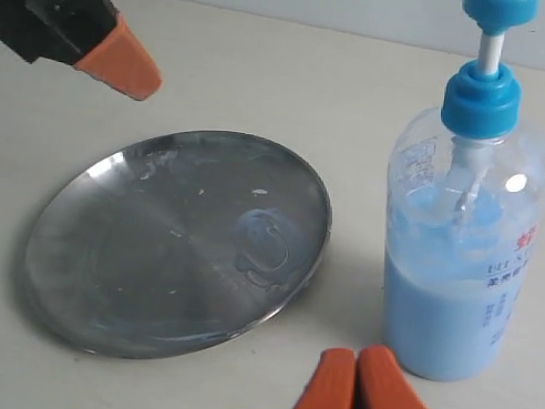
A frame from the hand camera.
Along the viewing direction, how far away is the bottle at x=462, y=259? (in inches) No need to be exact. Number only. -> 11
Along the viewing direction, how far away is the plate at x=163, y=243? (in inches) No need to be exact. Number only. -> 19
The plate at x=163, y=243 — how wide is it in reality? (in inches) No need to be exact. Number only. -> 10
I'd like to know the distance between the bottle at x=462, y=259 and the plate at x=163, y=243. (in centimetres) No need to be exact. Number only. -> 29
